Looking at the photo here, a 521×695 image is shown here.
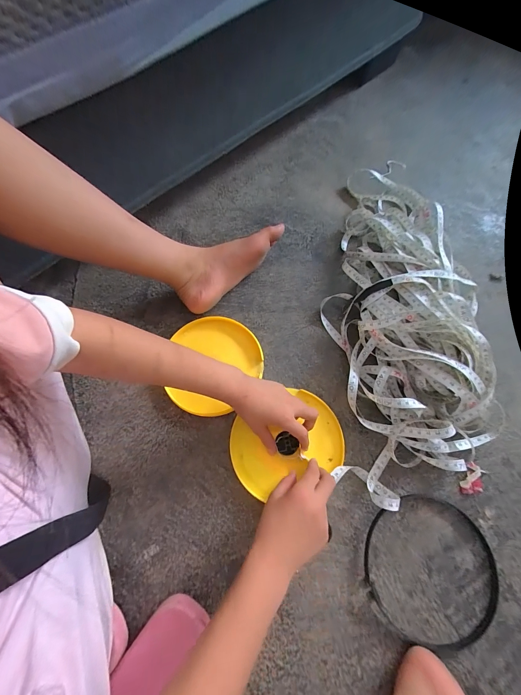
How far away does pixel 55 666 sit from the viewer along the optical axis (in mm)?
211

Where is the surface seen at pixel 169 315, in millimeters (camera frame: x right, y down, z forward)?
(-156, -55, 467)

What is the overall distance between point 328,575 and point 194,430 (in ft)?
0.798

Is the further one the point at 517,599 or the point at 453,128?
the point at 453,128

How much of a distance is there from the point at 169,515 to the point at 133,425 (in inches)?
5.11

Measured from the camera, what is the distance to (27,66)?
239 millimetres

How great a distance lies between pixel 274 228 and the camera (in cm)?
41.8

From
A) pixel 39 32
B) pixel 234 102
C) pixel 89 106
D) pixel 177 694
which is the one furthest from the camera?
pixel 234 102

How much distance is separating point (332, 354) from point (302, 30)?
436 mm

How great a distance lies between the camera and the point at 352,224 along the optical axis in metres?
0.468

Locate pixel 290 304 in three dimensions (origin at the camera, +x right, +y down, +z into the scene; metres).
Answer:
(0.051, -0.072, 0.454)

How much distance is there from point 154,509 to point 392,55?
86.2 centimetres

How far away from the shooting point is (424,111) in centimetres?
53.0

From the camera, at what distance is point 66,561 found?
0.261m

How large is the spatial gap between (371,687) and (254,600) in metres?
0.221

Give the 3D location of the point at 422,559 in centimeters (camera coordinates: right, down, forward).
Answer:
(19.8, 25.8, 33.2)

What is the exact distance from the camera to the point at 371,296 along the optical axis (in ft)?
1.300

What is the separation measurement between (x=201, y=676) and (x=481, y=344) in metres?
0.409

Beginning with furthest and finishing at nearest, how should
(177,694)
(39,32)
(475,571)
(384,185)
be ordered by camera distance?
(384,185) → (475,571) → (39,32) → (177,694)

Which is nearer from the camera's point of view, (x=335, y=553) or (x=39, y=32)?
(x=39, y=32)

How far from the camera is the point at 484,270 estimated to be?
1.533 ft

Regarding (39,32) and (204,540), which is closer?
(39,32)

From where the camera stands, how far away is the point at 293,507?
0.268 metres
